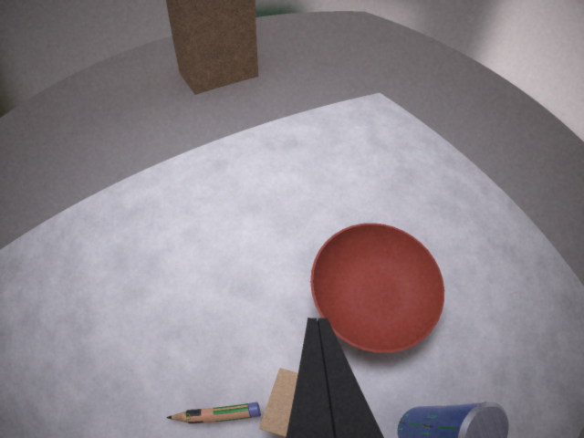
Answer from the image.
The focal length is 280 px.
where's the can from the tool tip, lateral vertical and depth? Right: 0.114 m, down: 0.111 m, forward: 0.013 m
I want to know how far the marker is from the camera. Approximately 0.231 m
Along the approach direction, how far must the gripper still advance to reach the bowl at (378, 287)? Approximately 0.212 m
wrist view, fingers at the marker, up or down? Down
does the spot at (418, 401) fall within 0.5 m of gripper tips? Yep
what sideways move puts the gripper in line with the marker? Left: 0.090 m
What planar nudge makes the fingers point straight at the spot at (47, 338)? Left: 0.373 m, down: 0.151 m
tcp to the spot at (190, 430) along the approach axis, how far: Approximately 0.077 m
